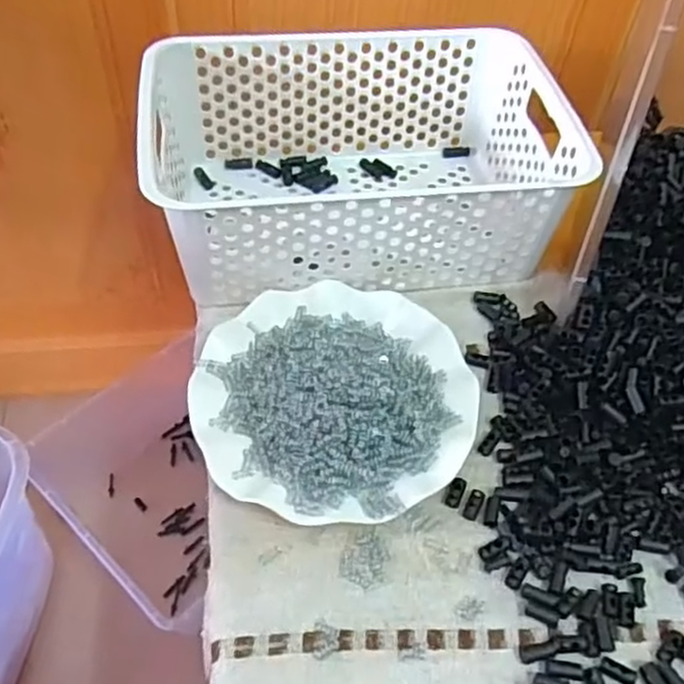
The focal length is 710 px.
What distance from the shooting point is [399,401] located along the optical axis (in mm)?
444

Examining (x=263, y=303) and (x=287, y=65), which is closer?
(x=263, y=303)

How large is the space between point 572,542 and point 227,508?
209 mm

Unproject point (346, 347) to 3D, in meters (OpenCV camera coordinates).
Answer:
(0.003, 0.003, 0.454)

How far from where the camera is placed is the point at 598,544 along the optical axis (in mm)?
426

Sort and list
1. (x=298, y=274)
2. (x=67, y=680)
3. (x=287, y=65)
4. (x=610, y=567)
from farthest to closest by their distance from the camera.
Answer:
(x=67, y=680), (x=287, y=65), (x=298, y=274), (x=610, y=567)

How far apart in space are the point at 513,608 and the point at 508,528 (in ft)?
0.150

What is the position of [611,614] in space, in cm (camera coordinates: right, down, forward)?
(15.2, 15.4, 40.1)

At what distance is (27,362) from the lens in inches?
39.89

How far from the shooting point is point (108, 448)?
962mm

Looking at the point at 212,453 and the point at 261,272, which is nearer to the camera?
the point at 212,453

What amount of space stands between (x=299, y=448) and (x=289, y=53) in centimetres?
33.4

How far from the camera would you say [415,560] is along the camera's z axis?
1.369ft

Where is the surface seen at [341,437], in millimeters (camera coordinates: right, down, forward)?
(0, 58, 432)

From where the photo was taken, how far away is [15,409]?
1039 mm

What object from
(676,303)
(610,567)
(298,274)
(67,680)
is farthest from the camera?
(67,680)

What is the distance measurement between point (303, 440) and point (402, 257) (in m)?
0.159

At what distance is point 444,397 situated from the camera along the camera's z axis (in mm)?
471

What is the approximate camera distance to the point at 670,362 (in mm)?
468

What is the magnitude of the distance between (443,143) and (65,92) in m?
0.366

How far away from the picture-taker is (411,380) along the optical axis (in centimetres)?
46.6

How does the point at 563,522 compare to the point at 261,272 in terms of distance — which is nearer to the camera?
the point at 563,522

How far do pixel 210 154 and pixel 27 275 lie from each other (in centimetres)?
37.8
